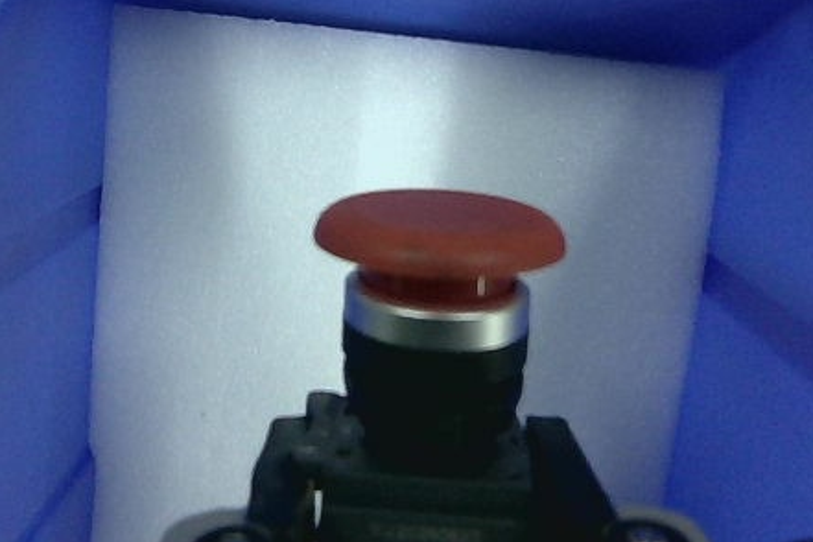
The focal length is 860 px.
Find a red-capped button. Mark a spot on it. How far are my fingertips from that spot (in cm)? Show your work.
Where the fingertips would meet: pixel (417, 471), depth ≈ 16.0 cm
Red-capped button: pixel (426, 246), depth ≈ 13.4 cm
Forward = object depth - fingertip depth = 13.4 - 16.0 = -2.6 cm
Right of the fingertips ≈ 0.0 cm
Down from the fingertips ≈ -4.5 cm
Total distance = √(forward² + right² + down²) = √((-2.6)² + 0.0² + (-4.5)²) = 5.2 cm
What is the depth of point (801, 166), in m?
0.202
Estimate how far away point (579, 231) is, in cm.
24.6
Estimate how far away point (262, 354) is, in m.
0.254
